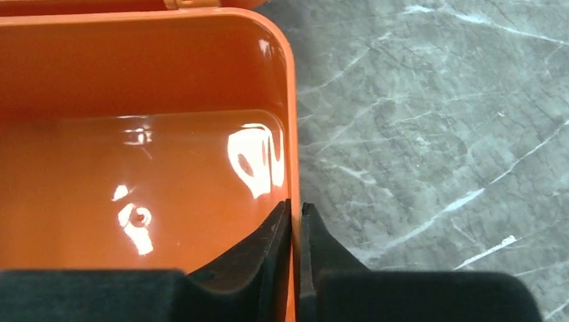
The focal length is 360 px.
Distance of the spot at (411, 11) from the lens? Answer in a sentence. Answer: The distance from the camera to the spot at (411, 11) is 10.3 in.
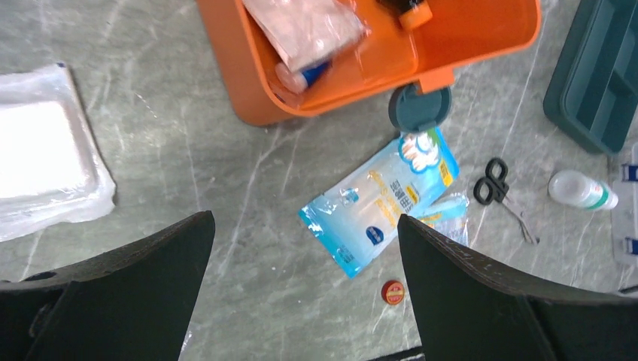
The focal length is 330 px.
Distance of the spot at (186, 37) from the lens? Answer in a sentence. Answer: The distance from the camera to the spot at (186, 37) is 10.1 in.
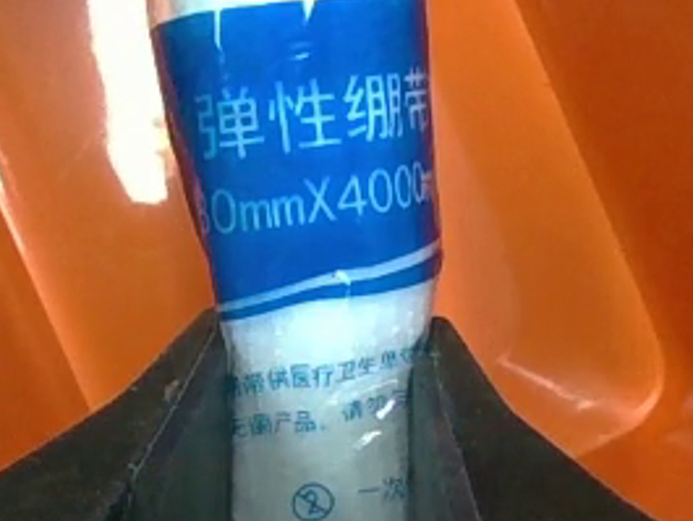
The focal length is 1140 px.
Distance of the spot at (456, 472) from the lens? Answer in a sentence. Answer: The distance from the camera to the spot at (456, 472) is 3.7 in.
